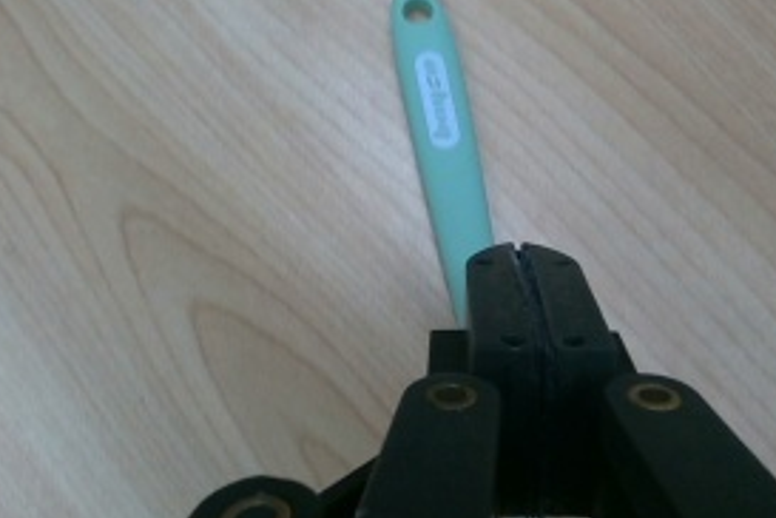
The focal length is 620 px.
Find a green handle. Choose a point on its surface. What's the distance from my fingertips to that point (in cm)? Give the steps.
Where the fingertips would meet: at (514, 291), depth: about 11.2 cm
Green handle: at (439, 120), depth: about 14.8 cm
Forward = object depth - fingertip depth = 14.8 - 11.2 = 3.6 cm
Right of the fingertips: about -1.5 cm
Down from the fingertips: about -3.9 cm
Distance = sqrt(forward^2 + right^2 + down^2) = sqrt(3.6^2 + (-1.5)^2 + (-3.9)^2) = 5.5 cm
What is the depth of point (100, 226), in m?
0.15
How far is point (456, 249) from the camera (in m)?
0.14
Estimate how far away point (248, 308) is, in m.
0.14
